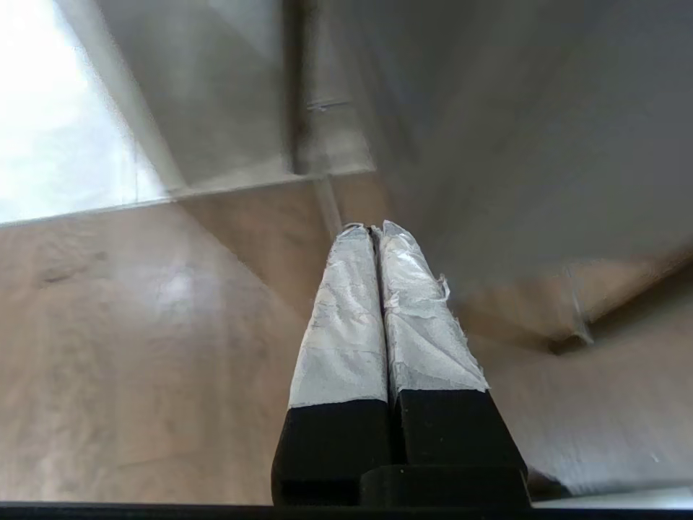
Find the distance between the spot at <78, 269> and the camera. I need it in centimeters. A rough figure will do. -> 81 centimeters
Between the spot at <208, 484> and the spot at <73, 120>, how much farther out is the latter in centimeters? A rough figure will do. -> 22 centimeters
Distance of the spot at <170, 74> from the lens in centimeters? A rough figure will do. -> 65 centimeters
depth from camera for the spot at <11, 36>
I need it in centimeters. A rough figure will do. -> 99 centimeters
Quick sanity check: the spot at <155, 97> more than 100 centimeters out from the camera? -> No
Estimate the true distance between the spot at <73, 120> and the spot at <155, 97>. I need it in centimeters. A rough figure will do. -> 37 centimeters
